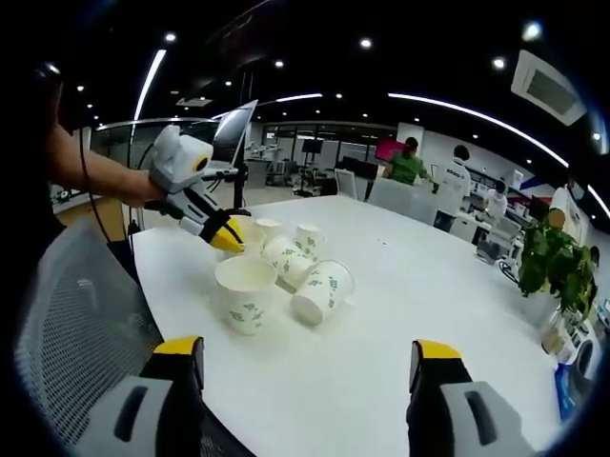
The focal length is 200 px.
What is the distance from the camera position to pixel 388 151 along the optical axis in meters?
2.62

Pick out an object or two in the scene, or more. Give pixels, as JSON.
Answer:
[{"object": "potted plant", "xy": [548, 257]}, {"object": "grey mesh chair", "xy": [86, 314]}]

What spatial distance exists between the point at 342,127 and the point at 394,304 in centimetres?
562.5

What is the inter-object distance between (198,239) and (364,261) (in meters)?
0.42

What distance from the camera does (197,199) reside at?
10.19 inches

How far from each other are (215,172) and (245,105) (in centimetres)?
28.2

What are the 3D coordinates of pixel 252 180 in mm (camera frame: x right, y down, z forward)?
(-1330, -1578, 4678)

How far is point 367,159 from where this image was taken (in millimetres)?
4802

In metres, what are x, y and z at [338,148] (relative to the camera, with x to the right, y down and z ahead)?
(0.875, -2.569, 4.887)

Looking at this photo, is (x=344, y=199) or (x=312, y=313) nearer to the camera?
(x=312, y=313)

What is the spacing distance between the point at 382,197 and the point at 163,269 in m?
1.20

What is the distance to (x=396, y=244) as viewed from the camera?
62.4 centimetres

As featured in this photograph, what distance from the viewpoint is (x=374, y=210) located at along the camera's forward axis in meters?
1.06

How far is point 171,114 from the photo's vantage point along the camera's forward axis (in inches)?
156.46

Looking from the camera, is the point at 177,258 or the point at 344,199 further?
the point at 344,199

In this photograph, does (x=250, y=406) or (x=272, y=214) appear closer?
(x=250, y=406)

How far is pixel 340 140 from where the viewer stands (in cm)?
492.5

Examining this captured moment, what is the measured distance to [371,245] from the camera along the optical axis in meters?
0.58
